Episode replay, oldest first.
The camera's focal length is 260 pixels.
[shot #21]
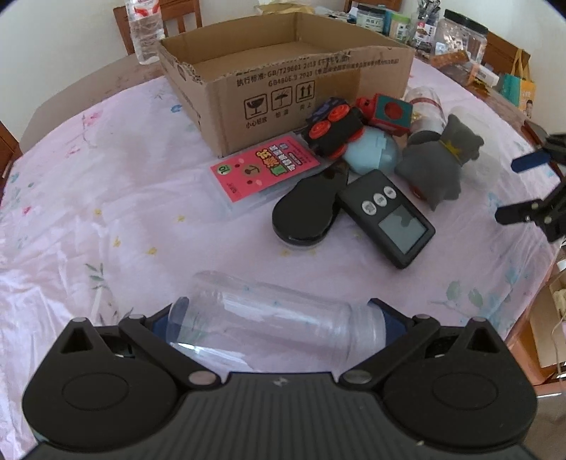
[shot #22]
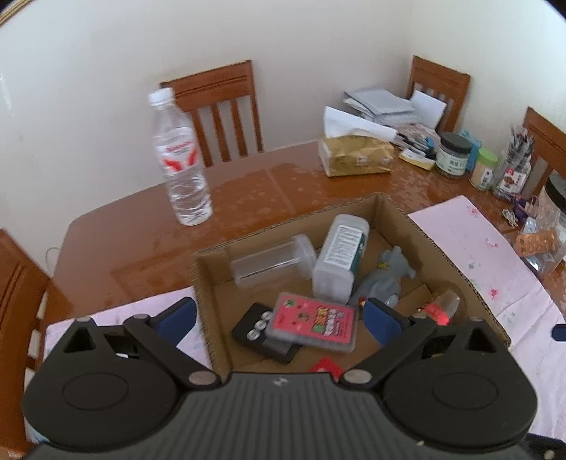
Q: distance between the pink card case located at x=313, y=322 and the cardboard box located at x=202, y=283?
around 4.8 in
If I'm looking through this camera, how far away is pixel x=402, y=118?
around 38.3 in
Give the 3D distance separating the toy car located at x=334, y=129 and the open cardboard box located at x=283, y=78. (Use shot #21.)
around 2.3 in
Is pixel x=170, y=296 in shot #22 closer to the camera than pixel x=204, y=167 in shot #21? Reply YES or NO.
NO
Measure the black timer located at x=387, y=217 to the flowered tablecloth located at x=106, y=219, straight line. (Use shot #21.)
around 8.5 in
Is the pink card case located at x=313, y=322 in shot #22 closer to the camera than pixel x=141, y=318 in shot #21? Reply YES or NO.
NO
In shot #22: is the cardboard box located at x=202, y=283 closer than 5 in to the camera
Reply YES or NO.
NO
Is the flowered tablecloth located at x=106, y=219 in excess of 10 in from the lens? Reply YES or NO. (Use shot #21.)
NO
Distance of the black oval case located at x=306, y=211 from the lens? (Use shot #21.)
around 6.9 in
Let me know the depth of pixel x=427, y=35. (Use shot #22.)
around 35.4 in
